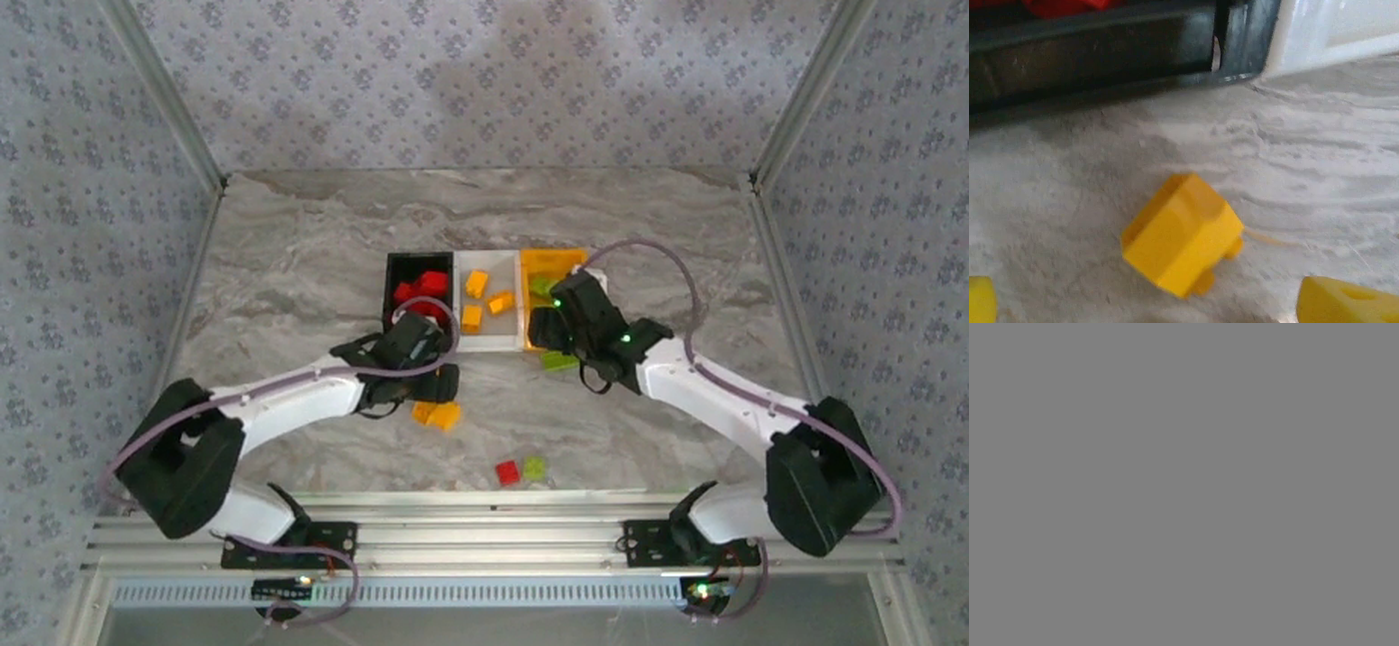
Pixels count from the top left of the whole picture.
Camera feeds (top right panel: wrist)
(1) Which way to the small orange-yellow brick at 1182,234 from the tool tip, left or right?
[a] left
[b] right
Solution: b
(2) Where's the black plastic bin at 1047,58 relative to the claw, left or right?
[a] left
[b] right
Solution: a
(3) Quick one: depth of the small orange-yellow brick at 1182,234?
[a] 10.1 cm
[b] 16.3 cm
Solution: a
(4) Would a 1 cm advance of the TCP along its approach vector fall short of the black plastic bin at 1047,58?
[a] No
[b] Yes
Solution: b
